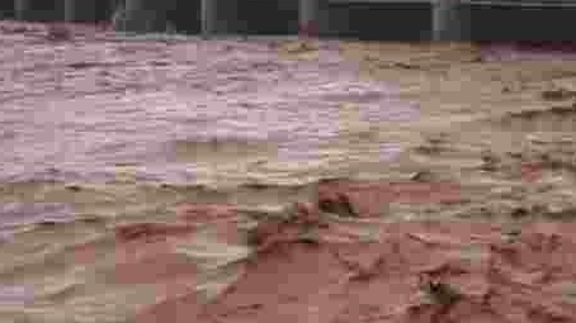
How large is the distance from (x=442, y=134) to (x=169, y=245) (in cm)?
674

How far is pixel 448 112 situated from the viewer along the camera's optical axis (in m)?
16.7

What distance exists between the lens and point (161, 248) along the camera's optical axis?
803 cm

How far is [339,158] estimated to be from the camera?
1229 cm

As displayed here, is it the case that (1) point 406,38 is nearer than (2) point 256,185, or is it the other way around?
(2) point 256,185

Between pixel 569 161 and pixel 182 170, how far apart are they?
161 inches

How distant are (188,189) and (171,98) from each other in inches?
354

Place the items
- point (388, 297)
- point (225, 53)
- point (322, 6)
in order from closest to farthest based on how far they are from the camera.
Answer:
point (388, 297), point (225, 53), point (322, 6)

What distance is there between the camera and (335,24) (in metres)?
37.2

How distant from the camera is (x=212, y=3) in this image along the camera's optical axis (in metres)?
41.2

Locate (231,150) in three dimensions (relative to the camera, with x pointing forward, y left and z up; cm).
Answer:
(1305, 66, 13)

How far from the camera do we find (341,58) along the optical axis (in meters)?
28.2

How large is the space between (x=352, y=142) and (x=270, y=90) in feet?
23.5

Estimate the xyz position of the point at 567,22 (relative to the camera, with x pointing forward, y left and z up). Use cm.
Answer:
(3042, -760, 378)

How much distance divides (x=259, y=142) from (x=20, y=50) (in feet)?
67.5

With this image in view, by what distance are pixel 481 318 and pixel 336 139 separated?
775cm

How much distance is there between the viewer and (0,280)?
7263 millimetres

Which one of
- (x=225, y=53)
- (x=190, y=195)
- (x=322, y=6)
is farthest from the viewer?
(x=322, y=6)

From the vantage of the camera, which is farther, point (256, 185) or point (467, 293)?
point (256, 185)

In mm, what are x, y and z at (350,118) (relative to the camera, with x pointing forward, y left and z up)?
(16277, -915, 626)

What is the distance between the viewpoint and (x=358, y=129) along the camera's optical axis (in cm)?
1493

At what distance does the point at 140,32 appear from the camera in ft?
147

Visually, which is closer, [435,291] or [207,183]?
[435,291]
